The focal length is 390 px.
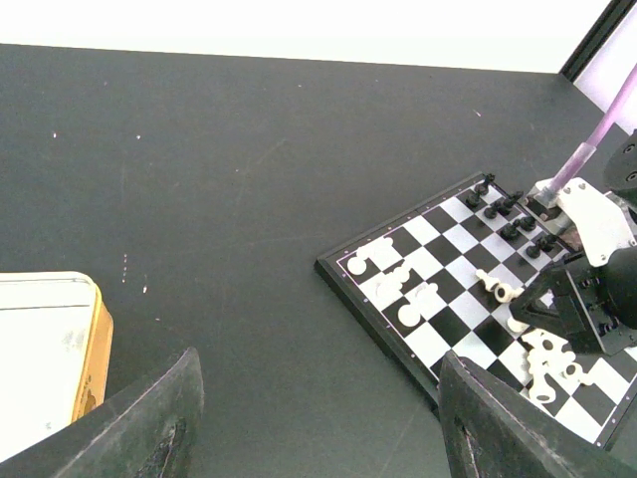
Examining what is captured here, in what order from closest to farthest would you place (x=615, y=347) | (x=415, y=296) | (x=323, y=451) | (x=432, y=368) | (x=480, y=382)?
(x=480, y=382) < (x=615, y=347) < (x=323, y=451) < (x=432, y=368) < (x=415, y=296)

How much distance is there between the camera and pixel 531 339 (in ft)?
1.186

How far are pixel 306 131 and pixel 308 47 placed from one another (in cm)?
23.1

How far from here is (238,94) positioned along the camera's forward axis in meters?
0.540

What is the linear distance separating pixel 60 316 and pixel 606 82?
1008mm

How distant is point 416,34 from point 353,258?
1.692 ft

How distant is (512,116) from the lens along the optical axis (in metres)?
0.662

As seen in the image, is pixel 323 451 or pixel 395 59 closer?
pixel 323 451

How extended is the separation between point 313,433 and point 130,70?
1.677ft

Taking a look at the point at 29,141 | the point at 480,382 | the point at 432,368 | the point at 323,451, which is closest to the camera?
the point at 480,382

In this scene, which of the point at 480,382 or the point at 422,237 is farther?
the point at 422,237

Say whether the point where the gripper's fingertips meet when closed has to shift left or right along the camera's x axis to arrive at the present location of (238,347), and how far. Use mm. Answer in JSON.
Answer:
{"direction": "left", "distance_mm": 69}

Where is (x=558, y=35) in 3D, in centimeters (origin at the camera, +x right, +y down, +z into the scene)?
(48.0, -41.5, 77.5)

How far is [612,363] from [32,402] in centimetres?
49.5

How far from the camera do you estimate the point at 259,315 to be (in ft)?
1.140

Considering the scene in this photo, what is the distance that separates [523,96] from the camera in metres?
0.715

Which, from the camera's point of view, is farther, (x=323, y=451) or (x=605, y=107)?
(x=605, y=107)

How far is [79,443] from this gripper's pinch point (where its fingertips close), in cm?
5.4

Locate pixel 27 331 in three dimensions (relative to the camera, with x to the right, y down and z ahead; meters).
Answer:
(-0.225, 0.068, 0.296)

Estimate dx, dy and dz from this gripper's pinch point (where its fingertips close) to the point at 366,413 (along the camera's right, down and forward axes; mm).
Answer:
(37, 106, 219)

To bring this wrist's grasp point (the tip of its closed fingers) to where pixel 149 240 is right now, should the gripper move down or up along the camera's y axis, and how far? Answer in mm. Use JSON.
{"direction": "up", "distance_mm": 34}

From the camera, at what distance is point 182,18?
57.0 cm

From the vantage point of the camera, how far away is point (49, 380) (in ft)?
0.915

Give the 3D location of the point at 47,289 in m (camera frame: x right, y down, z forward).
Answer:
(-0.203, 0.035, 0.287)

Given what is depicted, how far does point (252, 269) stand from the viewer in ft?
1.229

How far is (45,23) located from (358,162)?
0.473 m

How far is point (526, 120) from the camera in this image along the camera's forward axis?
2.166 ft
